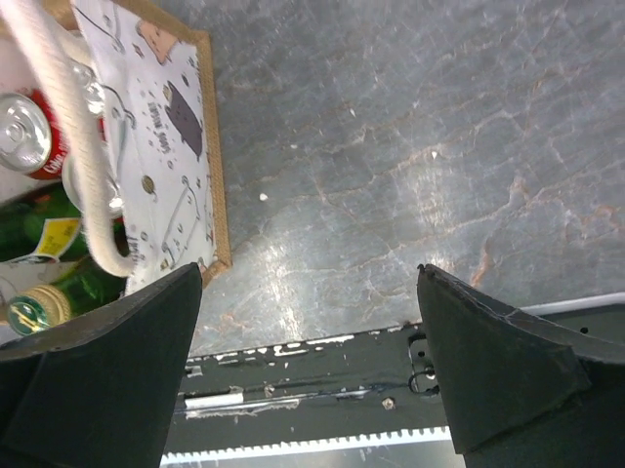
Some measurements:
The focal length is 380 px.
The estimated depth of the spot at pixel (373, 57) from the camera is 318 mm.
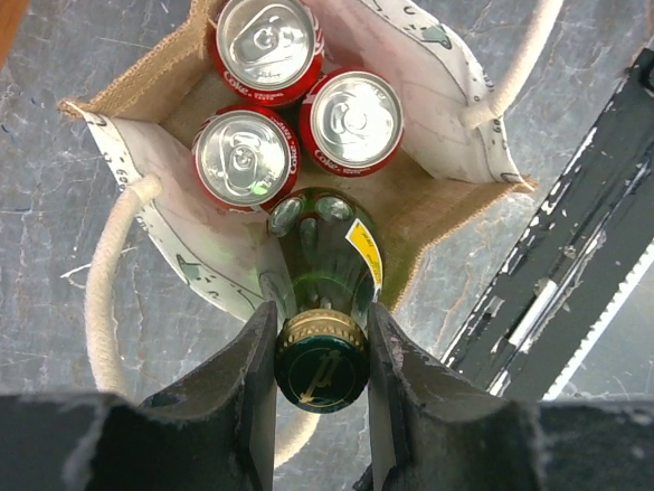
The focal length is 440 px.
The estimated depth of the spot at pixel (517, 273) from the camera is 402 mm.
